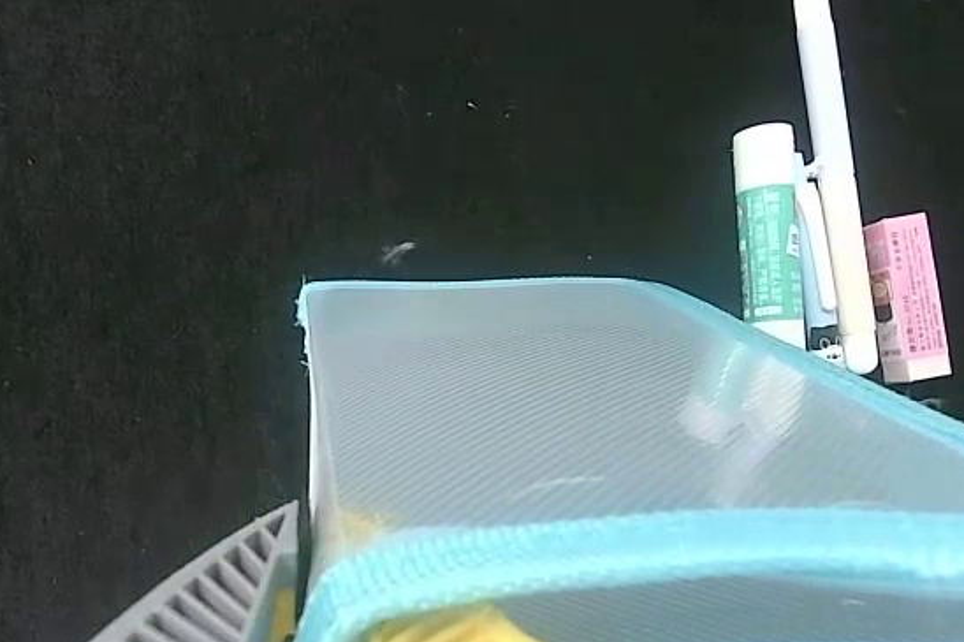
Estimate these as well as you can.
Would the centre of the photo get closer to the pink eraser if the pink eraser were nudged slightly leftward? yes
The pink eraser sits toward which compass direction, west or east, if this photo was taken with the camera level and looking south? west
